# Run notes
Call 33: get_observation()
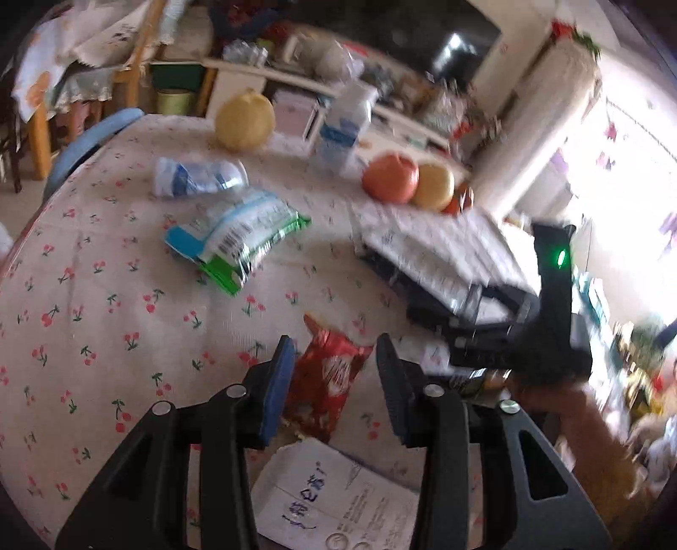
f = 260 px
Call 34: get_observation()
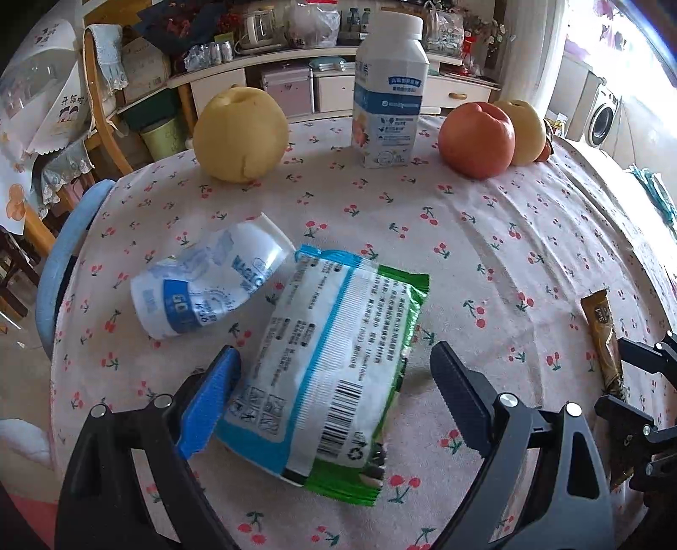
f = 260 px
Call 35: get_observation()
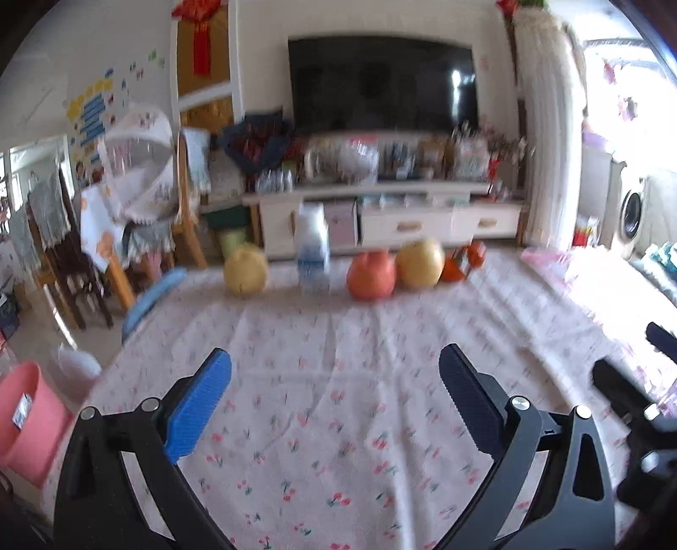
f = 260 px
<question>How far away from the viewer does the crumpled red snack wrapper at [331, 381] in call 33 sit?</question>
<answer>12.8 cm</answer>
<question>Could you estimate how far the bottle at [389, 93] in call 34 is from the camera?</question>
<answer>14.8 cm</answer>
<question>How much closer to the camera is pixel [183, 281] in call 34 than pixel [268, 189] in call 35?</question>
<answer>117.7 cm</answer>
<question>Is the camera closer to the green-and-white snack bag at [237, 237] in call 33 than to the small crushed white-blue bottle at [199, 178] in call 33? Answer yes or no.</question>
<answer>yes</answer>
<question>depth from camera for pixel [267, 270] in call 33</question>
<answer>19.0 cm</answer>
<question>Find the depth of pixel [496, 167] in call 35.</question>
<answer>128.3 cm</answer>
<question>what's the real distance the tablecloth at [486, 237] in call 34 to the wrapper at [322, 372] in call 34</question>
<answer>14.7 cm</answer>
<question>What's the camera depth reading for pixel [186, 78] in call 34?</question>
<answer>69.3 cm</answer>
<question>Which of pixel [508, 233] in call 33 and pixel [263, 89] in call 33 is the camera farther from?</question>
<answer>pixel [263, 89] in call 33</answer>
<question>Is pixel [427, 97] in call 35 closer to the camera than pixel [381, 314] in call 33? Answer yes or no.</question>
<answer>no</answer>
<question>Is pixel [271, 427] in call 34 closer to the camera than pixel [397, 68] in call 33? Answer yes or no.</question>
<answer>yes</answer>
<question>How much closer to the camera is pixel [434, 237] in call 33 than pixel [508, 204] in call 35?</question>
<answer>99.4 cm</answer>
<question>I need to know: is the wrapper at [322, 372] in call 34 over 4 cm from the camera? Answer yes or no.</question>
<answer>yes</answer>
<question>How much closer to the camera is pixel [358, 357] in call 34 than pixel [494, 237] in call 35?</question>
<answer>134.1 cm</answer>
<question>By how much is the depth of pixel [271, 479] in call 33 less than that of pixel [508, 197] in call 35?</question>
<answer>130.1 cm</answer>
